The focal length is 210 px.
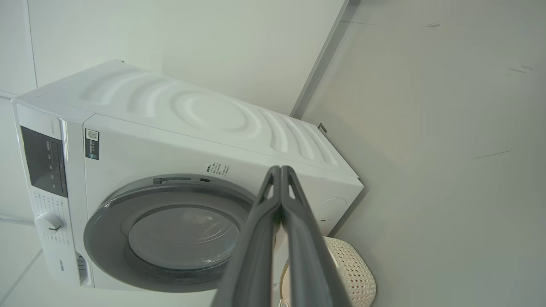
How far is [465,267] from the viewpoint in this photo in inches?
13.71

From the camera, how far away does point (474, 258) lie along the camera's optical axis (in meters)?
0.340

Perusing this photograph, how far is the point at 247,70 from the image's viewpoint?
0.843 metres

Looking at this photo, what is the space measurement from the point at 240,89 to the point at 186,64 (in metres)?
0.223

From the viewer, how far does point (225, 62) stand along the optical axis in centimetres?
81.6

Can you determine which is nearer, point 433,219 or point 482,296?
point 482,296

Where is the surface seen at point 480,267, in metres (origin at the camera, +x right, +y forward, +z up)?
(0.343, 0.329, -0.161)

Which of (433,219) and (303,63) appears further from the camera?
(303,63)

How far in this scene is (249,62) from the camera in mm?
828

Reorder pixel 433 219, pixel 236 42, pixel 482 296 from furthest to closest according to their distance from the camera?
1. pixel 236 42
2. pixel 433 219
3. pixel 482 296

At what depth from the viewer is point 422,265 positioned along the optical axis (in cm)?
41.5

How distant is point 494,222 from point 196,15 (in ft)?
3.194

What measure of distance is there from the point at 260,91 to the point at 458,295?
2.849 ft

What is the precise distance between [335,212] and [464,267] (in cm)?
27.9

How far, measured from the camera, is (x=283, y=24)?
0.770 metres

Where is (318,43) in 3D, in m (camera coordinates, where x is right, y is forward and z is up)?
(0.182, 0.822, 0.503)

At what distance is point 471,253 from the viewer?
346 millimetres

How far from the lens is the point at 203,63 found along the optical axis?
2.646ft

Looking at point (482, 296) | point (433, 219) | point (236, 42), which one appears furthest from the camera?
point (236, 42)

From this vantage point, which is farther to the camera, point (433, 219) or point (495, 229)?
point (433, 219)

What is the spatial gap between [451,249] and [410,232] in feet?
0.271

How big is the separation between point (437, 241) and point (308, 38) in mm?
791

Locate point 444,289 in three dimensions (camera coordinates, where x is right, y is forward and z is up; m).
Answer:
(0.312, 0.367, -0.219)
